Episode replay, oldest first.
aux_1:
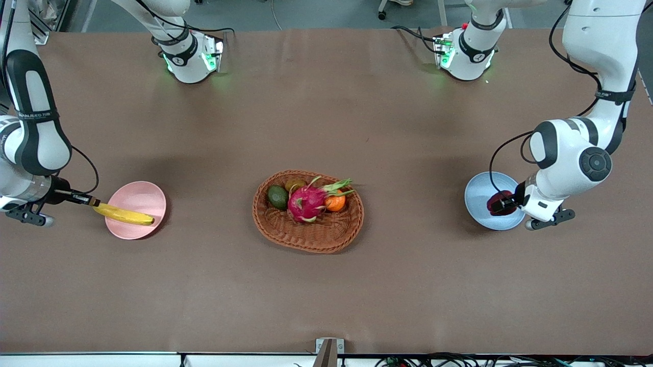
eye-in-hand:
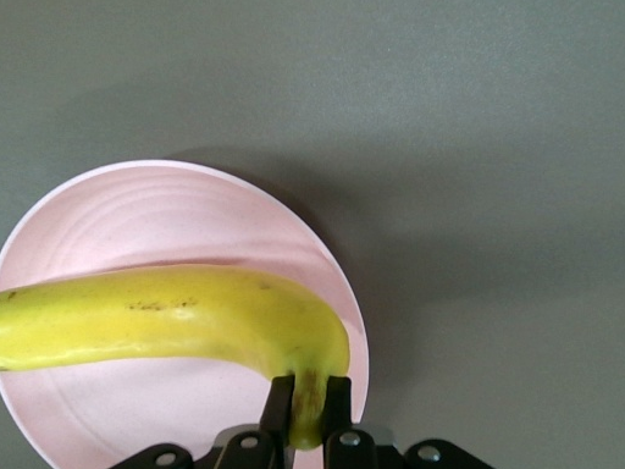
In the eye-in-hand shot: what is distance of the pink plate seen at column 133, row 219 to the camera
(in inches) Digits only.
9.6
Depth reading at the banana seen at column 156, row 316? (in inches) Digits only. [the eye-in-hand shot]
6.9
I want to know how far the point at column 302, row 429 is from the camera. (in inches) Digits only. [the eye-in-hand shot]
5.5
